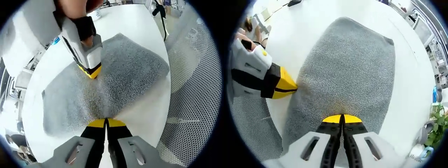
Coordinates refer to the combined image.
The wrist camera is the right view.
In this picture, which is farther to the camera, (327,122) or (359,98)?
(359,98)

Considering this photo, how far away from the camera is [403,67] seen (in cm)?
16.5

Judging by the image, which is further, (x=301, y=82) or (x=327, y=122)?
(x=301, y=82)

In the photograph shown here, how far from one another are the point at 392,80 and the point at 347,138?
155 millimetres

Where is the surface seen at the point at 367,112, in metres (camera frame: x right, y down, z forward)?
(0.051, 0.057, 0.120)

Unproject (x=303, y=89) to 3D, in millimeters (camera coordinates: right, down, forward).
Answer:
(-62, 14, 114)

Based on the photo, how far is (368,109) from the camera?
120 millimetres

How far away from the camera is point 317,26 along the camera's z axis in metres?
0.154

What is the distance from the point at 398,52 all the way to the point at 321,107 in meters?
0.266

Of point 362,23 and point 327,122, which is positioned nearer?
point 327,122

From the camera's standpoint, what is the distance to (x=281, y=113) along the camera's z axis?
107 mm

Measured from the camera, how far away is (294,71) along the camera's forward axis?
0.415 feet

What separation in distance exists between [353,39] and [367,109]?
0.144 meters

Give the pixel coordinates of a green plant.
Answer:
(438, 122)

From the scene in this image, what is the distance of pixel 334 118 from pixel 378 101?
0.284ft

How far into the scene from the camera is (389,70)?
0.469 ft

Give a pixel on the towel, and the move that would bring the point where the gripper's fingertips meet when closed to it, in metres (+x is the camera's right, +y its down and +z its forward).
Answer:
(346,70), offset (0.001, -0.075, -0.003)

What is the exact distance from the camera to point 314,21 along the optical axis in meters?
0.157

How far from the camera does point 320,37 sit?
143 mm
